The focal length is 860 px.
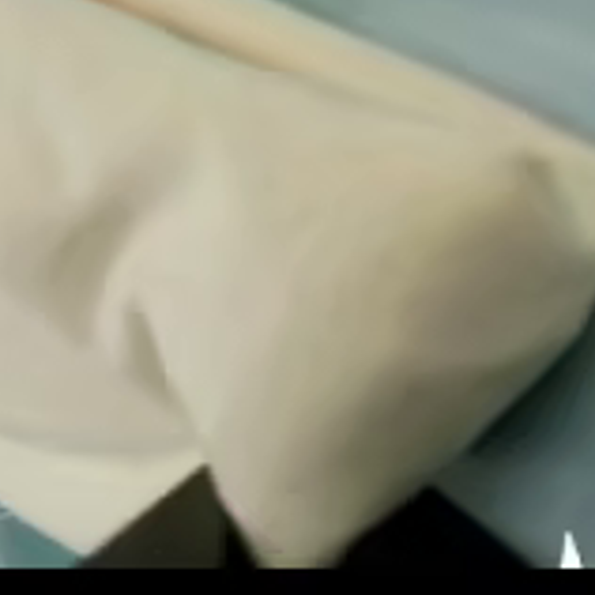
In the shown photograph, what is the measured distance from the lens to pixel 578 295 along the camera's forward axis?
12.5 centimetres

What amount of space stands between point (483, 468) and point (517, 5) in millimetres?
80

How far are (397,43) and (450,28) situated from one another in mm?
10

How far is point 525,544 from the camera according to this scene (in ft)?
0.527

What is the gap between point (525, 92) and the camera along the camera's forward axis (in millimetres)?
127

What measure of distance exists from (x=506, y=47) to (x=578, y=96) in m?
0.013

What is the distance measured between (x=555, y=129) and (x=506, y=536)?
0.261ft

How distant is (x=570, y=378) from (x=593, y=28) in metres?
0.054

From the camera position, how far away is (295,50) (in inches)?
5.50

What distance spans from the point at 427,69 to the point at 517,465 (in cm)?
7.1

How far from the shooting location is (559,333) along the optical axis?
0.424 ft

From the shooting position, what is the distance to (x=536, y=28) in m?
0.122

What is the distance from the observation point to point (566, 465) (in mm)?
147

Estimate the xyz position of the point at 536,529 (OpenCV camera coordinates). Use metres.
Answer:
(0.044, 0.042, 0.157)

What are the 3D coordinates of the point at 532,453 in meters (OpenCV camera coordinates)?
(0.041, 0.027, 0.151)

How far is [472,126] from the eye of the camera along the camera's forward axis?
126mm

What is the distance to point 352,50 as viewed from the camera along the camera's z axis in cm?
13.6

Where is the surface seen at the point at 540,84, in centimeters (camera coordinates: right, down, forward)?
(3.5, -3.1, 12.4)
